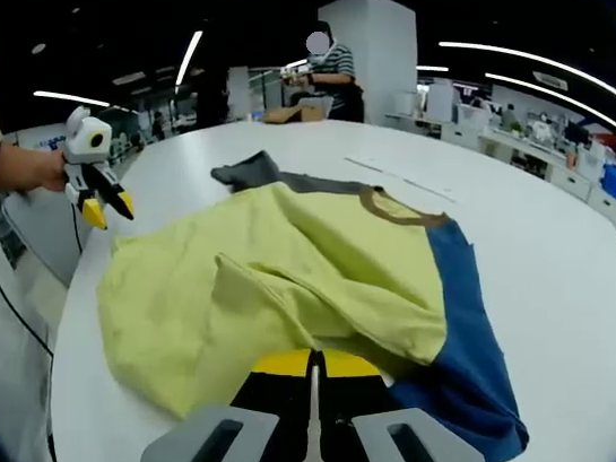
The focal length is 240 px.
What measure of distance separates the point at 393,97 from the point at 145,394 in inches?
123.59

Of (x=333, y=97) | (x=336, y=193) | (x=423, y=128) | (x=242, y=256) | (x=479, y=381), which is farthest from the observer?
(x=423, y=128)

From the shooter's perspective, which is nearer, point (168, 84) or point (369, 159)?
point (369, 159)

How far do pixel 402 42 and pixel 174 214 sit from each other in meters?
3.433

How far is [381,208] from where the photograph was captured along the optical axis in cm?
30.2

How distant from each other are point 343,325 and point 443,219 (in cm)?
20.3

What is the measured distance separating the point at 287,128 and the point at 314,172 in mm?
729

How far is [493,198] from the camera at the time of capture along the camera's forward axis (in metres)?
0.353

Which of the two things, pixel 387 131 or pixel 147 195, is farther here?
pixel 387 131

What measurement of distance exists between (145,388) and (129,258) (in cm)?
17.4

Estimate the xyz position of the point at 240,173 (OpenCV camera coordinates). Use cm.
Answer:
(-12.8, -10.9, 43.1)

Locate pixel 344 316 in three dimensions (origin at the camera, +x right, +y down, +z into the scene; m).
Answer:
(0.022, 0.052, 0.137)

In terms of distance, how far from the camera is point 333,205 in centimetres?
31.3

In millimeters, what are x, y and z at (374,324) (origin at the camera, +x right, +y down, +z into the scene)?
(40, 56, 132)

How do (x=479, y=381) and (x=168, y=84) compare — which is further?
(x=168, y=84)

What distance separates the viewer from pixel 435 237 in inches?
9.31

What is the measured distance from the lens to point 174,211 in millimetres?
337

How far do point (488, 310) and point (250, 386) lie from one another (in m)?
0.196

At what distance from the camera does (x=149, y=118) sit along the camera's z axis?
159.45 inches

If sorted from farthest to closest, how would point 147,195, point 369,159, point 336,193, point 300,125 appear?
point 300,125, point 369,159, point 147,195, point 336,193

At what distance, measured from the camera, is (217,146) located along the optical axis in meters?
0.795

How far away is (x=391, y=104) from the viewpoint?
246.6 centimetres

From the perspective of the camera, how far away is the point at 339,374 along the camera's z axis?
3.02 inches
